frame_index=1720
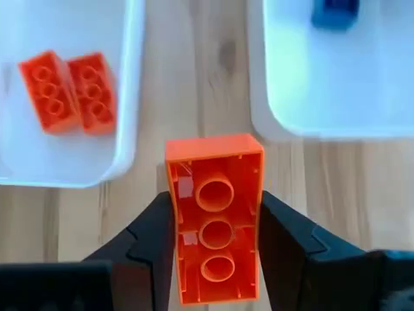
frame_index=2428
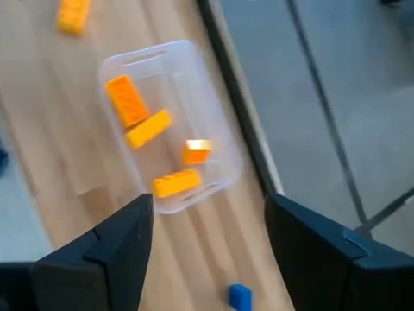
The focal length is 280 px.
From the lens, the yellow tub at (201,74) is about 46.0 centimetres away.
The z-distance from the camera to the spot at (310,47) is 176.2 centimetres.
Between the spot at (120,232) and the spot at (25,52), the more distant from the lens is the spot at (25,52).
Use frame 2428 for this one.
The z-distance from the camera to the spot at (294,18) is 172.5 centimetres.
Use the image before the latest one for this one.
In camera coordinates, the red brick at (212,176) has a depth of 9.0 centimetres.
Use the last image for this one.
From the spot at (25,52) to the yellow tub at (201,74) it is 25.4 centimetres.
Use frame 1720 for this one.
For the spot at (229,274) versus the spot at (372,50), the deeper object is the spot at (372,50).
